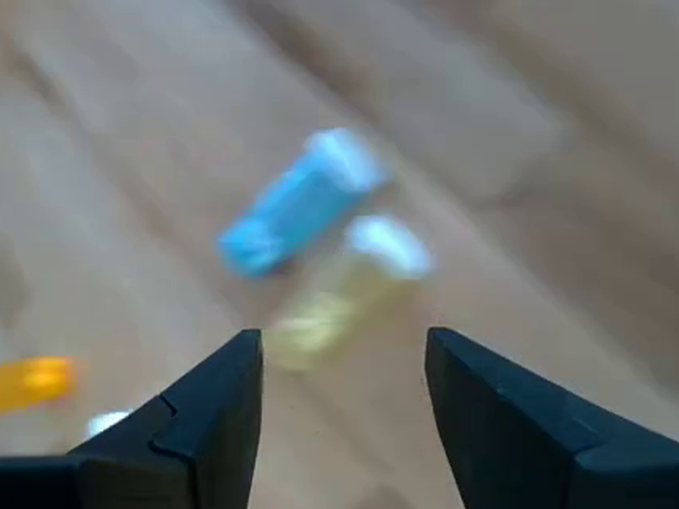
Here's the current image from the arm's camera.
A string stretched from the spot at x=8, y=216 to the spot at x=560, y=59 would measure 0.284 m.
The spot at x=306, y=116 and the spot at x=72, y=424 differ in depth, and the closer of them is the spot at x=306, y=116.
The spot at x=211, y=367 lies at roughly 0.083 m from the camera.
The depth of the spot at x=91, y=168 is 0.256 m.
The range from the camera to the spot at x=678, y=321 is 0.167 m.
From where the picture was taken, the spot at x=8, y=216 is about 0.278 m away.
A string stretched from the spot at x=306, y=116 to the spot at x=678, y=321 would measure 0.150 m.
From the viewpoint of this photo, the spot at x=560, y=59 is 0.181 m away.
